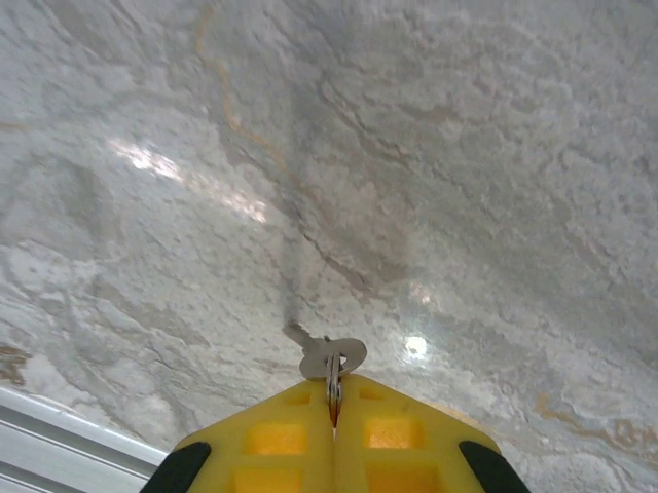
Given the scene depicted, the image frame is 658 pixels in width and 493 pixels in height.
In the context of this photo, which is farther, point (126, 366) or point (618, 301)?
point (126, 366)

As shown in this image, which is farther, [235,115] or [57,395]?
[57,395]

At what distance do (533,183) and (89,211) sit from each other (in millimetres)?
113

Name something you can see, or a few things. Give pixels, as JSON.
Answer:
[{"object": "key", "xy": [331, 359]}]

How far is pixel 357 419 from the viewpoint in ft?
0.234

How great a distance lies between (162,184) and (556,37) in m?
0.096

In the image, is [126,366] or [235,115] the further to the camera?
[126,366]

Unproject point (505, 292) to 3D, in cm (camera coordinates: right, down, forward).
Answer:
(4.7, 1.2, 10.7)

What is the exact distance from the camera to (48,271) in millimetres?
114

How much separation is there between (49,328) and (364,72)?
0.119 metres

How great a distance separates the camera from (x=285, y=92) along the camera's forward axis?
0.299 ft

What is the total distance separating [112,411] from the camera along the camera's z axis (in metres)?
0.135

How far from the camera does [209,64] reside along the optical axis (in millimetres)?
90

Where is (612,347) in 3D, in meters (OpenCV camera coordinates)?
(0.079, 0.028, 0.112)

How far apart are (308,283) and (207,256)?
29 mm

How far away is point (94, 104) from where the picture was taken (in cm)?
9.5

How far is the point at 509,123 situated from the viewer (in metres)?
0.090

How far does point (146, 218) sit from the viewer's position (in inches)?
4.16
